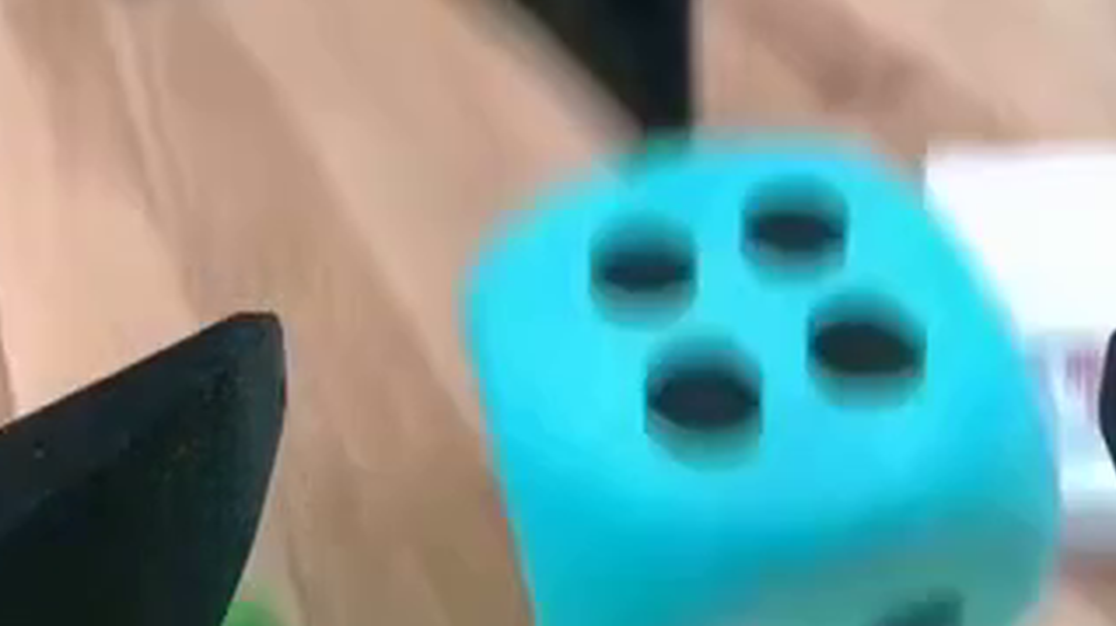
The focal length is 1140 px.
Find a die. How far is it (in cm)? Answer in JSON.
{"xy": [767, 414], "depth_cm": 15.5}
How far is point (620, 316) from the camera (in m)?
0.173
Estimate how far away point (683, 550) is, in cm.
14.5
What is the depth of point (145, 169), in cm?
32.4
